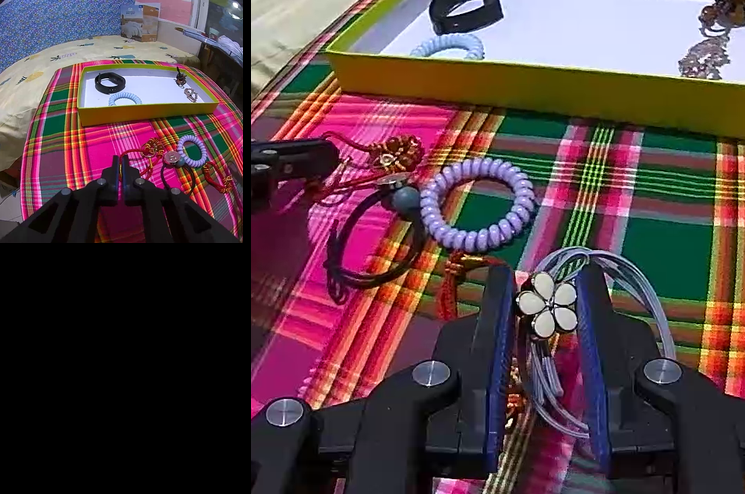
Q1. What's the front-to-back distance from the spot at (380, 483) to the spot at (573, 115), relative to the camera?
A1. 18.0 cm more distance.

Q2. Which one's further back, the spot at (460, 432) or the spot at (711, 16)?
A2. It's the spot at (711, 16).

Q3. Report the depth value at the spot at (496, 107).
A3. Depth: 26.0 cm.

